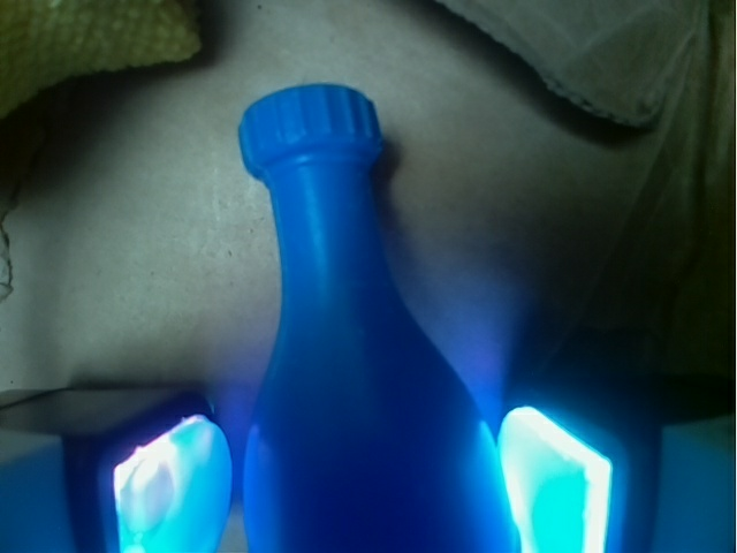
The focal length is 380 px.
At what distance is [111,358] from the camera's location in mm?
62

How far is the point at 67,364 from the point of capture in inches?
2.45

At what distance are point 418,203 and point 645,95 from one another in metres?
0.038

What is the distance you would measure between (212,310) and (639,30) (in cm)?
7.8

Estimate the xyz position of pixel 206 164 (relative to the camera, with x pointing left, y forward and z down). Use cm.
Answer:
(2.2, 5.8, -1.8)

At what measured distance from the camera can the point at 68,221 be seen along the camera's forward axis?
59 mm

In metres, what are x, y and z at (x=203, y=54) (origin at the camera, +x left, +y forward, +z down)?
(0.023, 0.056, -0.034)

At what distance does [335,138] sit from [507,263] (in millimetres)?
32

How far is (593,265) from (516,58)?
0.033 meters

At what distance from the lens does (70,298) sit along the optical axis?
2.40 inches

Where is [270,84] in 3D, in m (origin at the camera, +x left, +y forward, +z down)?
(0.012, 0.056, -0.030)

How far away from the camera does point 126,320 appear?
61 mm

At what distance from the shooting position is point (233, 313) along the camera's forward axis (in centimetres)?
6.0

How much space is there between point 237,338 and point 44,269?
3.5cm

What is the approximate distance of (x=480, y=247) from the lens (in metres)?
0.058

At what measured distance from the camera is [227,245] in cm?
5.9

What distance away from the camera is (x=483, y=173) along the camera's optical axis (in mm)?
56
